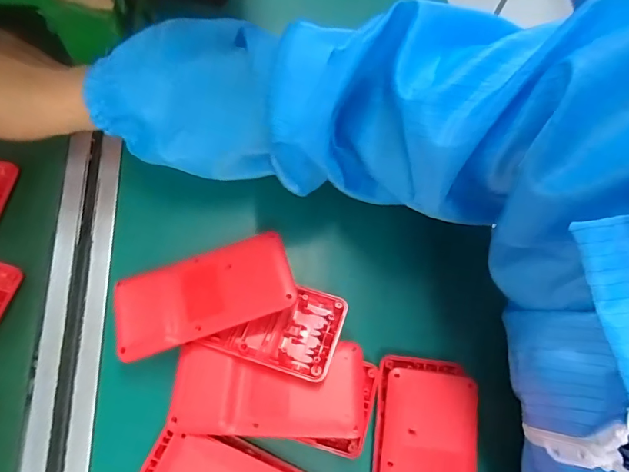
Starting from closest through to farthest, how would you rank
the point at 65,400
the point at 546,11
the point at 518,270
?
the point at 518,270, the point at 65,400, the point at 546,11

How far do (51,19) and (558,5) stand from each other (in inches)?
50.58

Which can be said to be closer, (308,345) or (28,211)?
(308,345)

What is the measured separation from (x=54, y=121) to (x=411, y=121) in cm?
25.6

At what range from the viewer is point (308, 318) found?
0.31m

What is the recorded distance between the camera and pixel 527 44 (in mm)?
221

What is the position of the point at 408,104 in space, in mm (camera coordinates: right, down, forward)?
(49, -68, 229)

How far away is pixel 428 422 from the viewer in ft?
0.94

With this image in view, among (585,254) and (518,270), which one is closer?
(585,254)

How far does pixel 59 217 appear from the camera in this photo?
0.33 metres

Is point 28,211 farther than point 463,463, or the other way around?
point 28,211

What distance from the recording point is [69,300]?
310 mm

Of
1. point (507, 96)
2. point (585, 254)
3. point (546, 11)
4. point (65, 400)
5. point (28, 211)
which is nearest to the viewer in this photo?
point (585, 254)

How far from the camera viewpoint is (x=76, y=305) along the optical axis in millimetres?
310

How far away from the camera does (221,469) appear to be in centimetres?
26.8

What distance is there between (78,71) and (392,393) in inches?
12.63

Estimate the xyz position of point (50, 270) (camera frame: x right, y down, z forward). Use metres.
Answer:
(-0.190, 0.025, 0.317)

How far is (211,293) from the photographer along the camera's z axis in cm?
29.6

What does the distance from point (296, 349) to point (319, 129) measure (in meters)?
0.14

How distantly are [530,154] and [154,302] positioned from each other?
239mm

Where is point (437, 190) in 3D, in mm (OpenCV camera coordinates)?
(71, -26, 255)

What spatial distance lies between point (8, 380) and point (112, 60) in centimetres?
22.3

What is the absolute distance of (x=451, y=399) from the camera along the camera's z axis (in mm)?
293
